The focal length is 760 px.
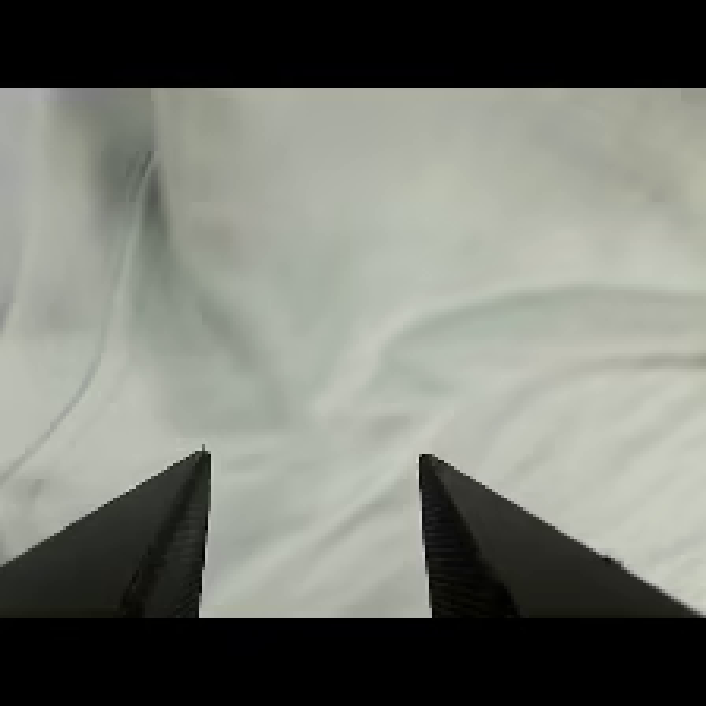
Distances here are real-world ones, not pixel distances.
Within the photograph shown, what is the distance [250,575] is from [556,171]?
0.17 meters

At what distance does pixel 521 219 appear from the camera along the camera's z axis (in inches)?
8.89

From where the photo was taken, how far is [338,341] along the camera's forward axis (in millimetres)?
226

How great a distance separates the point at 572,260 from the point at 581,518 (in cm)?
14.1

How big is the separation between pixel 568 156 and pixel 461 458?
0.376 ft

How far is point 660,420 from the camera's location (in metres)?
0.32

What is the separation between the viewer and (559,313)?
256 mm

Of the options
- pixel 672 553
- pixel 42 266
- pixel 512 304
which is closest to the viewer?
pixel 42 266

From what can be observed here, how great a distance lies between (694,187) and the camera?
0.809 feet

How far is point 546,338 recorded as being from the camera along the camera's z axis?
0.26 m

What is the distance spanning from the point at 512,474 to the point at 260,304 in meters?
0.14

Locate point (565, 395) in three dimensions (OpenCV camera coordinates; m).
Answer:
(0.088, 0.011, 0.283)

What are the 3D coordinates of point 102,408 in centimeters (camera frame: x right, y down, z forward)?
(-6.2, 1.2, 20.7)

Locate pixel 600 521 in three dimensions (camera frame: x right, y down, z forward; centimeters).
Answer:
(12.3, 7.1, 34.4)

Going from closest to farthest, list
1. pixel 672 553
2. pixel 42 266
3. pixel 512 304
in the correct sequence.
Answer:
pixel 42 266
pixel 512 304
pixel 672 553

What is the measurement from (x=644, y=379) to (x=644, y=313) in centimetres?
3.5

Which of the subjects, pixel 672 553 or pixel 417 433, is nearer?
pixel 417 433

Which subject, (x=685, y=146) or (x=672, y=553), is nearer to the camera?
(x=685, y=146)

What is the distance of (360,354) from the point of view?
0.23 m

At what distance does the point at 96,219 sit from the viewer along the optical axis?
0.18 m

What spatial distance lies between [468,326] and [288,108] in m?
0.10

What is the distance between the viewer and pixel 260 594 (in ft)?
0.92
